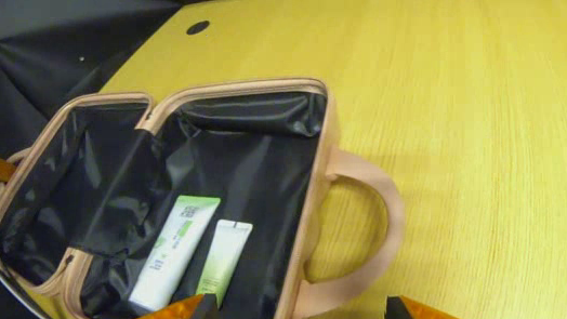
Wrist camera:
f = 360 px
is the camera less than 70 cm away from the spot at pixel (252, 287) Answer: Yes
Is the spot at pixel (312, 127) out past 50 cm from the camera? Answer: No
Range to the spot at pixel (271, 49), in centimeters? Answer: 53.0 cm
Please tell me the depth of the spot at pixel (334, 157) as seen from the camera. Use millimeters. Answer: 301 mm
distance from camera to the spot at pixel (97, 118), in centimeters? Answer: 47.7 cm
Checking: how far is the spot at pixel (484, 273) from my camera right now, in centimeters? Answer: 23.5 cm
